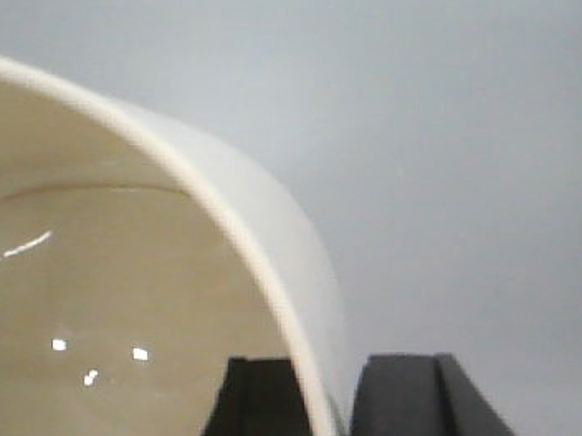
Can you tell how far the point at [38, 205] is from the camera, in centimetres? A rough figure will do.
19 centimetres
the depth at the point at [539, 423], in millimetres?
1118 millimetres
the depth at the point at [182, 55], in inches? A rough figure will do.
67 inches
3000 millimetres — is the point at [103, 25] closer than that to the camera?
Yes
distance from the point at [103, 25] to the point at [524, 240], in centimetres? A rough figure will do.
90 centimetres
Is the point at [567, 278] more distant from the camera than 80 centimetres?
Yes
